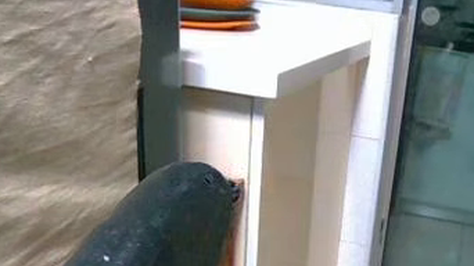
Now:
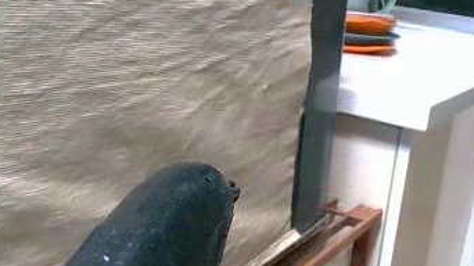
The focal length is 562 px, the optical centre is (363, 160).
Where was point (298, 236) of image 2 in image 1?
hidden
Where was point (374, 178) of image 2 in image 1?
[234, 149]
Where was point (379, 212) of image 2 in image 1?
[241, 182]
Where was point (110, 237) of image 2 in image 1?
on the gripper
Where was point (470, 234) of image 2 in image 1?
[352, 202]
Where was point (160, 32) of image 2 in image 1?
out of view
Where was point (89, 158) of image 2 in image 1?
out of view
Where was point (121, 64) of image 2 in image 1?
out of view
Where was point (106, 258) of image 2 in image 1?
on the gripper
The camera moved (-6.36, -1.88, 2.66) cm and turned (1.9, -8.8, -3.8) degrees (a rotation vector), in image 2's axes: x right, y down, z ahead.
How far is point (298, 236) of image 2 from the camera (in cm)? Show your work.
Match in image 1: hidden, so can't triangulate
Depth by eye: about 57.0 cm
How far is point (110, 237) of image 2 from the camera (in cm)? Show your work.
Match in image 1: it moves with the camera, so can't triangulate
Depth by eye: about 6.9 cm
